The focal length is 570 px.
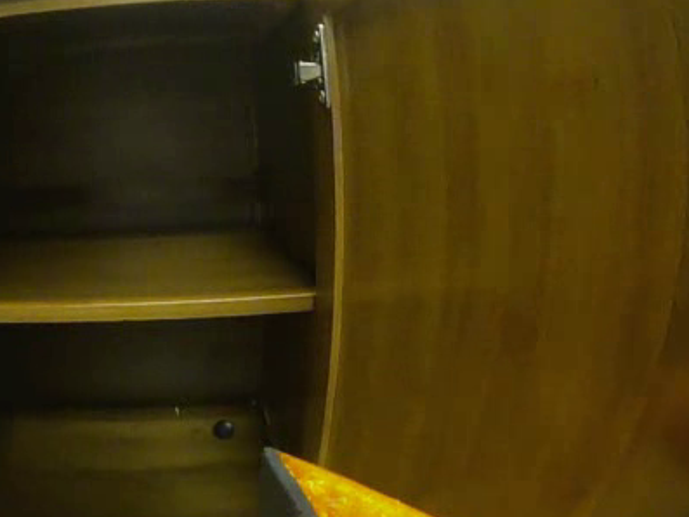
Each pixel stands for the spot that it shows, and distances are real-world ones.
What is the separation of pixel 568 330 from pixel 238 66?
60.5 centimetres

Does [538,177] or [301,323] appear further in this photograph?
[301,323]

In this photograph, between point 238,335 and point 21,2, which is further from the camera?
point 238,335

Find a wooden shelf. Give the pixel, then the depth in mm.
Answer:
(120,278), 380 mm

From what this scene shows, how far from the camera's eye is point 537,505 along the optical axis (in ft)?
0.479

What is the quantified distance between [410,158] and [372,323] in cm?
9.7

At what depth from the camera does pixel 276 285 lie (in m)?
0.367

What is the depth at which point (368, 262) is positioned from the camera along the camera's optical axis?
10.80 inches

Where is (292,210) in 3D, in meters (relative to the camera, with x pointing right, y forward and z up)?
(-0.040, 0.435, 0.042)

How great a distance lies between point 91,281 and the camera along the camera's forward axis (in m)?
0.364

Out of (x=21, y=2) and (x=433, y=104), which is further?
(x=21, y=2)

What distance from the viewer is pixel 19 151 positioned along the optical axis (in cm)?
58.0

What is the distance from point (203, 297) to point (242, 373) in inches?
17.69

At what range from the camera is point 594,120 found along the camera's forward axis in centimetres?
12.4

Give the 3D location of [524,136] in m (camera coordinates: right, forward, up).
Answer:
(0.055, 0.153, 0.037)

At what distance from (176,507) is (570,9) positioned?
0.563 meters

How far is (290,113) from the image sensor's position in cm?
41.1

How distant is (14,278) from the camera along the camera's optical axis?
0.367 metres
